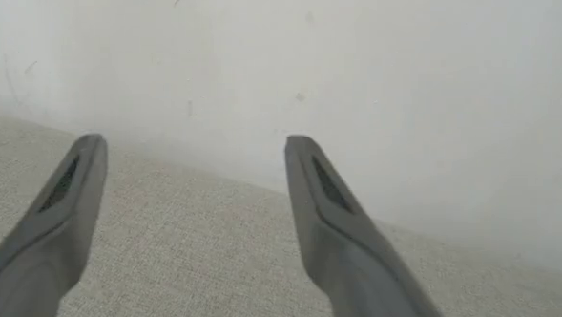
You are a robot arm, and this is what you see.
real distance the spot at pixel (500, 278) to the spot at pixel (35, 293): 15.2 in
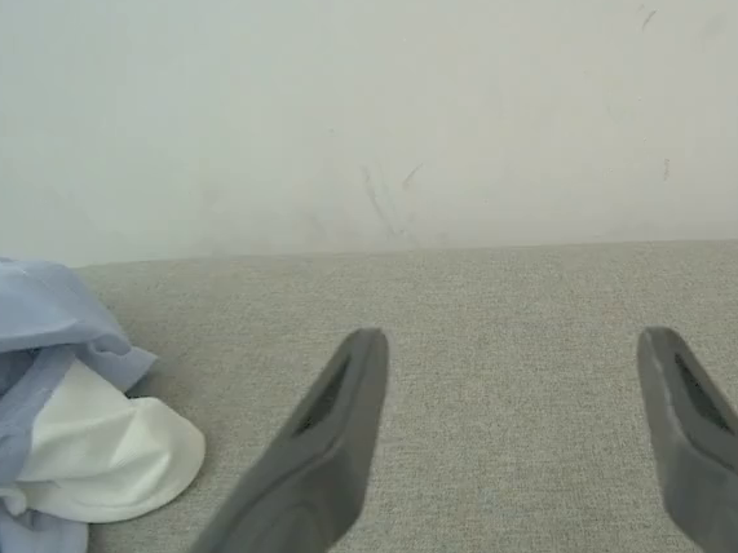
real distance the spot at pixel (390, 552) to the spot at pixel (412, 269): 8.3 in
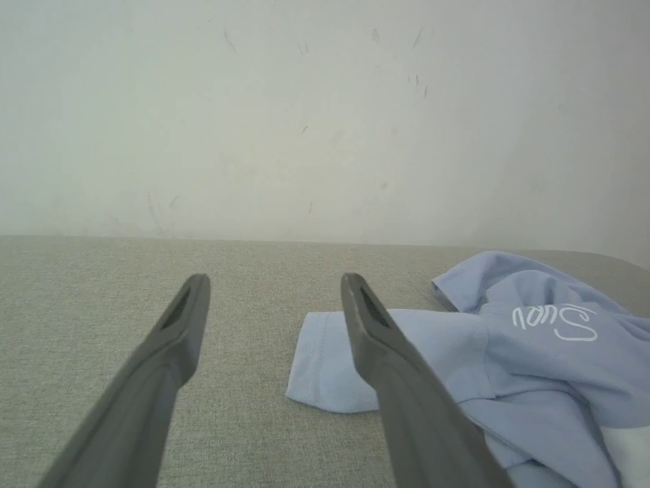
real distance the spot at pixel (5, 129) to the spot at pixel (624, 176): 42.6 in
